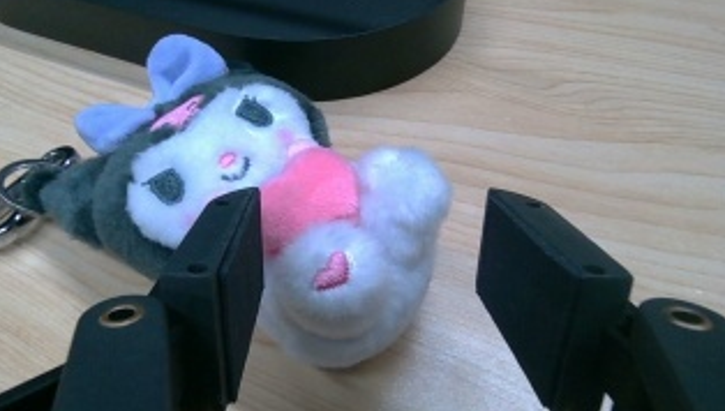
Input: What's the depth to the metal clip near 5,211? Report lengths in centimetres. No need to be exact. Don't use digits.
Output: seventeen centimetres
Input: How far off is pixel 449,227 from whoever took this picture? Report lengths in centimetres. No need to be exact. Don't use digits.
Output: seventeen centimetres
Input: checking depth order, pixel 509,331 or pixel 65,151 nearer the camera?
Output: pixel 509,331
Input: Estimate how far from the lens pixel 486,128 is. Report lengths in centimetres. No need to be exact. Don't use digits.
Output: twenty-one centimetres
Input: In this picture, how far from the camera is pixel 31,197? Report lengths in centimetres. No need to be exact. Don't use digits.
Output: sixteen centimetres
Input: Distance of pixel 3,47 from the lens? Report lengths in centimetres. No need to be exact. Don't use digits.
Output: twenty-five centimetres
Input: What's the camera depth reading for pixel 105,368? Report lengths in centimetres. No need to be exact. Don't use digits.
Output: six centimetres
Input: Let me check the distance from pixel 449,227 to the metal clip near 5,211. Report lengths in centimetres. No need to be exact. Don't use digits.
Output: fifteen centimetres
